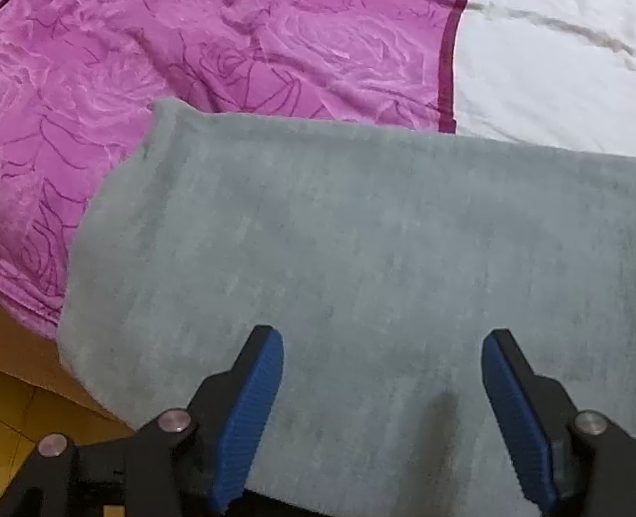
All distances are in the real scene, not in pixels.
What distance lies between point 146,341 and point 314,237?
0.073 meters

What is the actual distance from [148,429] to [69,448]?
0.018 metres

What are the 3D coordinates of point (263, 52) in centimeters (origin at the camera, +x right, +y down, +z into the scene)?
(-3.4, -11.4, 22.4)

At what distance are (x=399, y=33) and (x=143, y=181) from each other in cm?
18.9

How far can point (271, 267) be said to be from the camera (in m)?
0.156

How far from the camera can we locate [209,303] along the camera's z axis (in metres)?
0.150

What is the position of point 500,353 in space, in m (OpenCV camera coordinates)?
(0.046, 0.025, 0.103)

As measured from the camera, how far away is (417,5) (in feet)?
0.913

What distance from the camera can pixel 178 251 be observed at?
0.514 feet

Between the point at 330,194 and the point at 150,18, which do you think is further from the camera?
the point at 150,18

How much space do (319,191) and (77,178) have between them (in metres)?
0.113

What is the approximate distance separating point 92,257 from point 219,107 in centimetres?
9.6

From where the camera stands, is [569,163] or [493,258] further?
[569,163]

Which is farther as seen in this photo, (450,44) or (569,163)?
(450,44)

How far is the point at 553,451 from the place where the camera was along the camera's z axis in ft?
0.217

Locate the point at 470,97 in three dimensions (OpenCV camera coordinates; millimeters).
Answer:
(83, -89, 216)

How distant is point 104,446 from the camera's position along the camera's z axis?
3.05 inches

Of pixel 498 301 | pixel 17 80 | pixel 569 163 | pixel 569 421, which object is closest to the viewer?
pixel 569 421

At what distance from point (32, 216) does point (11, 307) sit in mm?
50

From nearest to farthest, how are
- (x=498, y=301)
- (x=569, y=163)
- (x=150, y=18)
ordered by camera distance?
1. (x=498, y=301)
2. (x=569, y=163)
3. (x=150, y=18)

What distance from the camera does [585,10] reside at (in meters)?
0.305

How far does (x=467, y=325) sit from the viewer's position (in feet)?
0.484

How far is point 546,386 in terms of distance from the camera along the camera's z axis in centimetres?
8.7
